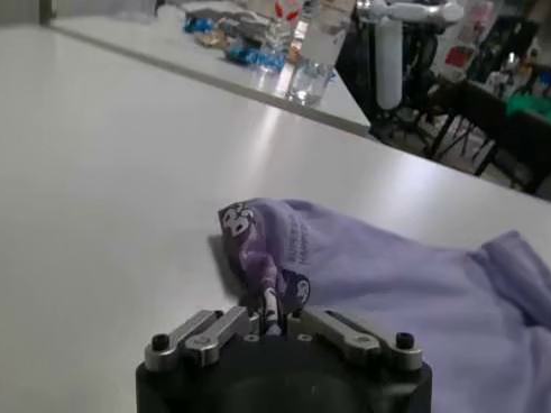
Of the surface at <14, 260> and the surface at <259, 93>, the more distant from the viewpoint is the surface at <259, 93>.
Given the surface at <387, 172> and the surface at <128, 392>, the farther one from the lens is the surface at <387, 172>.
The z-distance from the camera to the surface at <138, 269> is 216 mm.
The camera sees the surface at <93, 354> at a depth of 165 mm.
From the viewpoint of this photo, the surface at <230, 132> is 441 mm away.
Between the surface at <387, 172> and the surface at <138, 269>, the distance is 378 mm.
Between the surface at <128, 392> and the surface at <259, 93>, the distance is 558 mm.
